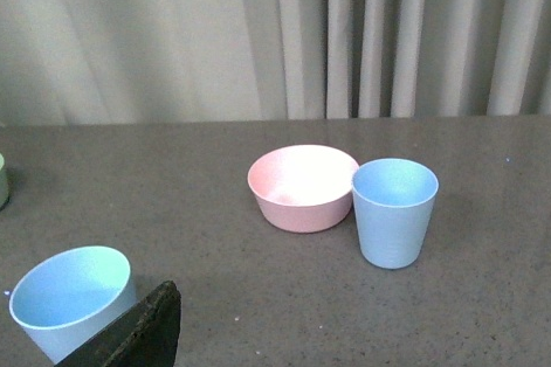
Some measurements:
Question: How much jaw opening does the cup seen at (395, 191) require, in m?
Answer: Approx. 0.066m.

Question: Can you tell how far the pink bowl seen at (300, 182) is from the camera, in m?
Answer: Approx. 0.551m.

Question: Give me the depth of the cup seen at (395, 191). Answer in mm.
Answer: Approx. 457mm.

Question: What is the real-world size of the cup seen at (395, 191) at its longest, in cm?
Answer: Approx. 10.4cm.

